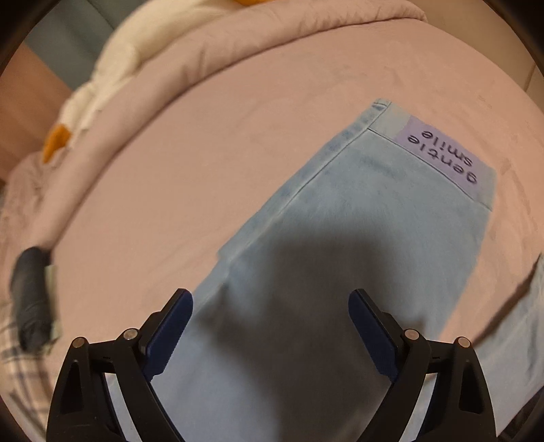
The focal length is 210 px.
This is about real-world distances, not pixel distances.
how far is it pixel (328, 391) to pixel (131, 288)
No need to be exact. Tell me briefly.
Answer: Around 0.21 m, point to point.
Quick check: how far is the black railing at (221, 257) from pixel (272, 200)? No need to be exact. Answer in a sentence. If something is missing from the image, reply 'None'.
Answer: None
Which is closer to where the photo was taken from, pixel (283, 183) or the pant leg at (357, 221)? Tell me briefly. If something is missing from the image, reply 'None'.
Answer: Looks like the pant leg at (357, 221).
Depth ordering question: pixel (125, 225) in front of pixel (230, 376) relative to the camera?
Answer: No.
